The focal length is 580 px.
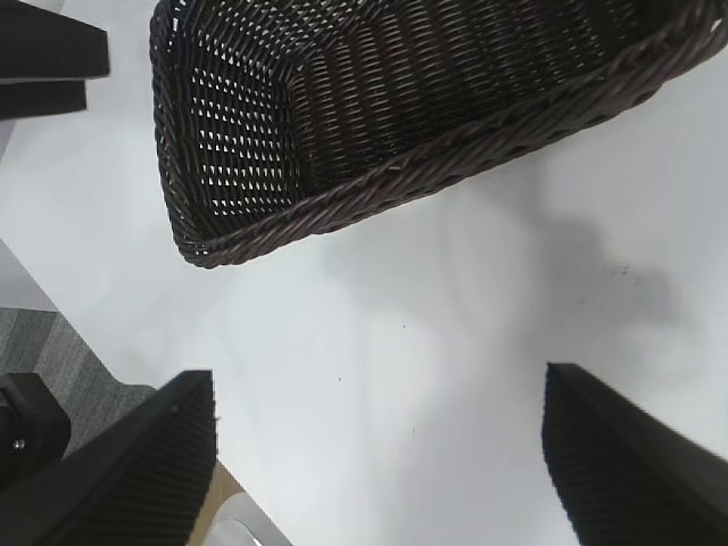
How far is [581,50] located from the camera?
30.6cm

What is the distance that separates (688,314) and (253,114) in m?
0.274

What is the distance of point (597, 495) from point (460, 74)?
0.933 feet

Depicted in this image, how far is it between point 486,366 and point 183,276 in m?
0.254

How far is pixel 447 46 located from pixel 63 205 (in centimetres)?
40.2

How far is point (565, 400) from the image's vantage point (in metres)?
0.106

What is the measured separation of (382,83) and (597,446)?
30.6cm

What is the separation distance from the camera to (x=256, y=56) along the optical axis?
386 mm

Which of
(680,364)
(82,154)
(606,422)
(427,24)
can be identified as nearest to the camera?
(606,422)

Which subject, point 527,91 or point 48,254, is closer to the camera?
point 527,91

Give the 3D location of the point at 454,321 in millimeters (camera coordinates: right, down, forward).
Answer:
(49, 34, 322)

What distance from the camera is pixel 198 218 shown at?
1.086ft

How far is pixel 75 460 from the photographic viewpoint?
8.5 cm

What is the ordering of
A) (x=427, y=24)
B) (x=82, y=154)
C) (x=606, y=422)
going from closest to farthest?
(x=606, y=422) → (x=427, y=24) → (x=82, y=154)

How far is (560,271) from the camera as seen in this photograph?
29.5cm

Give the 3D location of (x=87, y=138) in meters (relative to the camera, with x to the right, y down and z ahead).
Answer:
(-0.262, -0.114, 0.548)

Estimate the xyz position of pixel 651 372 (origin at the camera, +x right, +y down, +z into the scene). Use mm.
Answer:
(128, 51, 264)

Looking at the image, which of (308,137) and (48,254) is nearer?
(308,137)

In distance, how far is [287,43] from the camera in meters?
0.388

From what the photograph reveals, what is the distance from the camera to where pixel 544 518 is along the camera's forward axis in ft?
0.908

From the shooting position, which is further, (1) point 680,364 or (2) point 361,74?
(2) point 361,74

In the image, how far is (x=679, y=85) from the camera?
0.278m

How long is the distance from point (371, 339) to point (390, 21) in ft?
0.661
